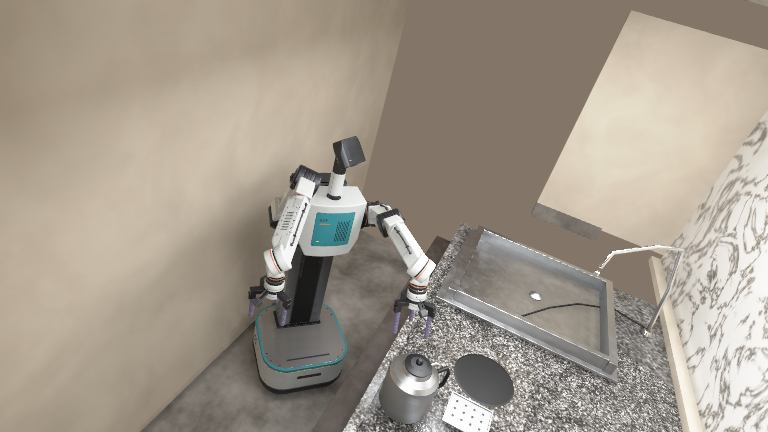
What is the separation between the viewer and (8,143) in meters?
1.132

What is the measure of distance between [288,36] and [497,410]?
182.1cm

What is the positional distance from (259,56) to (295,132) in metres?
0.607

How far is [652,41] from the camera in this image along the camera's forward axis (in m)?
2.760

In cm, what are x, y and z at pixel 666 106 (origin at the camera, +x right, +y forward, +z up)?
(178.5, 287.1, 69.2)

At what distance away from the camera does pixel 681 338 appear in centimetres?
237.9

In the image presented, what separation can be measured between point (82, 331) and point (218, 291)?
0.816 meters

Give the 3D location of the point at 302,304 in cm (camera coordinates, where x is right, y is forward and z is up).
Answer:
(-47.6, 265.4, -51.7)

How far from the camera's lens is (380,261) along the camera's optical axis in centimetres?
389.5

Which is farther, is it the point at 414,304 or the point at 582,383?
the point at 582,383

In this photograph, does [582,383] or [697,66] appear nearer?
[582,383]

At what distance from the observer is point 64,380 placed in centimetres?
164.0

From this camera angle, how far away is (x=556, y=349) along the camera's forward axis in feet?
6.949

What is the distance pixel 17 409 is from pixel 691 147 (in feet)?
11.946

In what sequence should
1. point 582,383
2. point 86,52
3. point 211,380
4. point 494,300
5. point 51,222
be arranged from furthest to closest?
point 211,380 > point 494,300 > point 582,383 > point 51,222 > point 86,52

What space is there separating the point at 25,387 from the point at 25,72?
40.80 inches

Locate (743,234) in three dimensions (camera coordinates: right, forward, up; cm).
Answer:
(176.5, 223.0, -9.1)

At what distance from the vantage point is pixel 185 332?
89.57 inches

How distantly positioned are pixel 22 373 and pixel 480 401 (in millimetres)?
1589

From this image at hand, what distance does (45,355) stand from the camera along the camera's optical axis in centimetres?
151.3

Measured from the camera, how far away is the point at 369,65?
306.3 centimetres

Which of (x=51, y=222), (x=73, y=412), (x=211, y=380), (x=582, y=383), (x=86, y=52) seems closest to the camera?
(x=86, y=52)

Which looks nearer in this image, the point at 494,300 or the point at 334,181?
the point at 334,181
